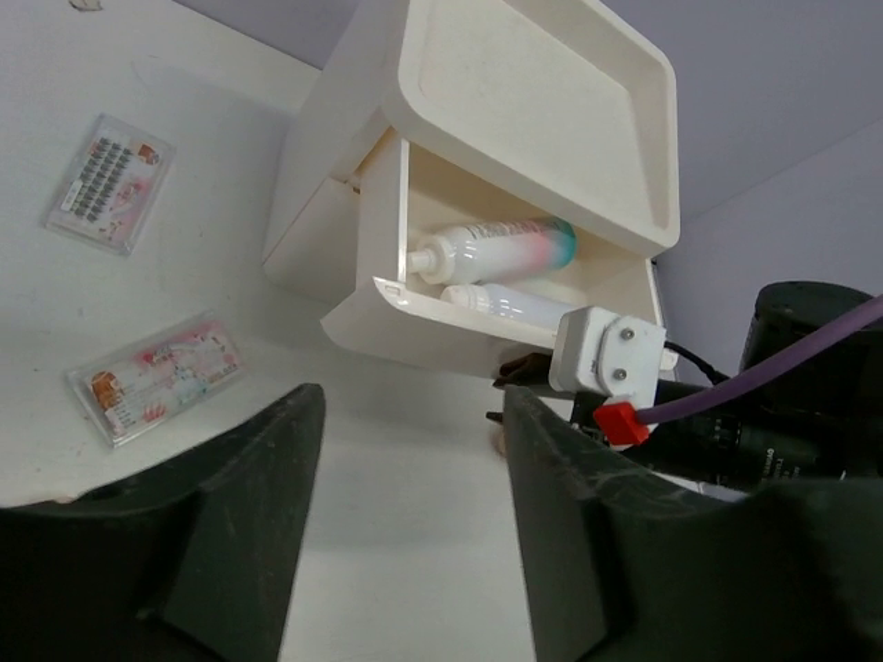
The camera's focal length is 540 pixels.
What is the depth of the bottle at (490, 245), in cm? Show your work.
Physical size ≈ 4.1 cm
Opposite edges: (488, 224), (494, 280)
Size in the image = √((494 - 488)² + (280 - 224)²) = 56 px
Distance = focal length × physical size / size in the image = 540 × 4.1 / 56 = 39.5 cm
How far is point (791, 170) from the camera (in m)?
0.807
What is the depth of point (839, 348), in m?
0.245
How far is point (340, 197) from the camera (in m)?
0.386
